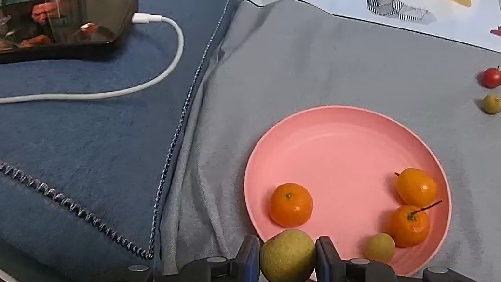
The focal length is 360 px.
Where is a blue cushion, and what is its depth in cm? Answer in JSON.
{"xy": [106, 105], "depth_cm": 22.4}
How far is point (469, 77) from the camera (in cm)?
47.7
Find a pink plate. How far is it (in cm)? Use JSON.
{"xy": [338, 149], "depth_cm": 37.1}
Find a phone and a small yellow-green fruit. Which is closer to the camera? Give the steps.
Phone: at (53, 26), depth: about 22.3 cm
Small yellow-green fruit: at (380, 246), depth: about 29.8 cm
Depths: 22.3 < 29.8
Closer to the camera: phone
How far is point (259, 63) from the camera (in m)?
0.436
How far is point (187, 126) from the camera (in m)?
0.363
